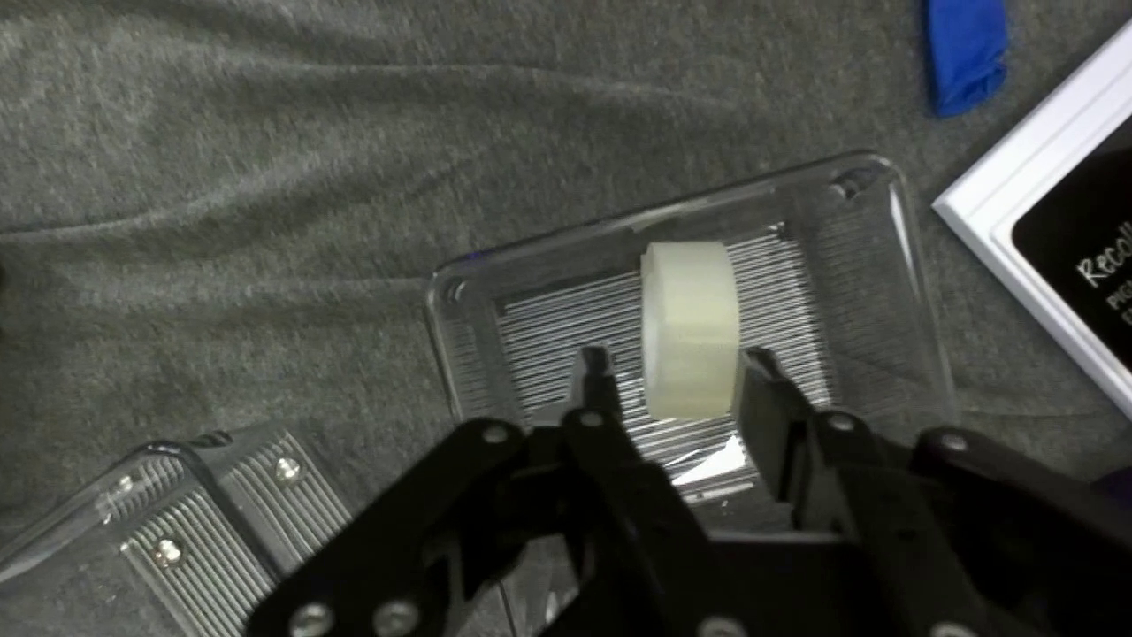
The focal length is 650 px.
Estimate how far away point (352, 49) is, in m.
0.221
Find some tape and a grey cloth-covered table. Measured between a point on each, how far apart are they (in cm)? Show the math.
Tape: pixel (691, 327), depth ≈ 17.5 cm
Grey cloth-covered table: pixel (264, 158), depth ≈ 22.5 cm
Gap in the image plane ≈ 15.0 cm
Depth gap = 22.5 - 17.5 = 5.0 cm
Straight-line distance = √(gap in the image plane² + depth gap²) = √(15.0² + 5.0²) = 15.8 cm
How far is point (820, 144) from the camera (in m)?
0.222
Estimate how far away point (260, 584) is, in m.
0.236
